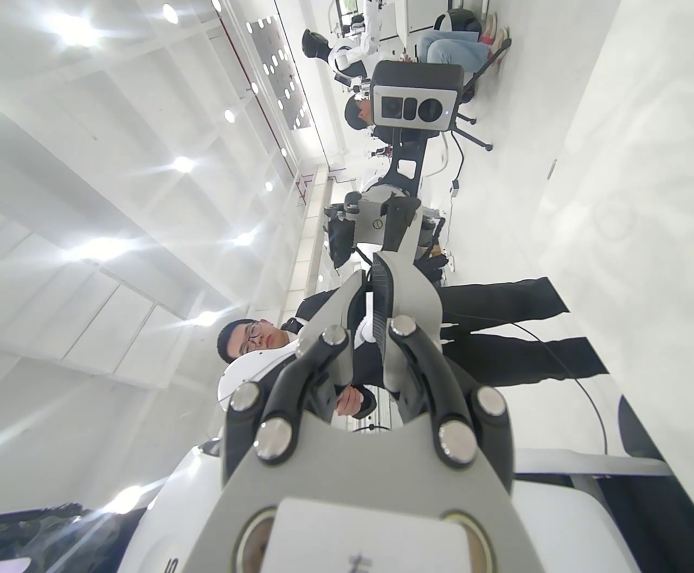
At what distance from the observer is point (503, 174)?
188.8cm

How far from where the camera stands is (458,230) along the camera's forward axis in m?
3.291

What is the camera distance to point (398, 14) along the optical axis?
6.740ft

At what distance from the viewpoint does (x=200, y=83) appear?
13.953ft

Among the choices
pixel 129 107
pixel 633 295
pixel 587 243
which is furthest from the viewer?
pixel 129 107

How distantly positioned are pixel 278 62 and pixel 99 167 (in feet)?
14.397

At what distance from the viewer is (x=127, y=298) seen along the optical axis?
311.2 cm

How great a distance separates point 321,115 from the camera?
6.203 meters

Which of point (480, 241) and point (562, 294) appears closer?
point (562, 294)

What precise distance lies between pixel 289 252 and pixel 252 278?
1222 mm

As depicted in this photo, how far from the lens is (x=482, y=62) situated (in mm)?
1691

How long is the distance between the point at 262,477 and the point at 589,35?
1704mm

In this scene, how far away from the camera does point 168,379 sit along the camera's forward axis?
11.147 ft

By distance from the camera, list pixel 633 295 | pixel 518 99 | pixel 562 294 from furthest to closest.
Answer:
pixel 518 99 → pixel 562 294 → pixel 633 295

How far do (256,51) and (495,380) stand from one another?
7209 millimetres

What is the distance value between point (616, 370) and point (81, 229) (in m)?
4.457

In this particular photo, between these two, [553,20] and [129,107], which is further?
[129,107]

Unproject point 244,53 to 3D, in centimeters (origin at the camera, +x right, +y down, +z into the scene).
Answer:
(-257.7, -447.1, 505.8)

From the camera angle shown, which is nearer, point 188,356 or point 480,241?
point 480,241

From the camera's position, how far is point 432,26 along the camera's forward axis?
228.1cm

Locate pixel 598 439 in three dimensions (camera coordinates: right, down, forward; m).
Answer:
(1.038, 0.770, 1.086)

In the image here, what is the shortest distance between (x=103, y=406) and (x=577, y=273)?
4.537 meters

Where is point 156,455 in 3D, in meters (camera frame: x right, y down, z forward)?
(-2.802, 2.489, 3.208)
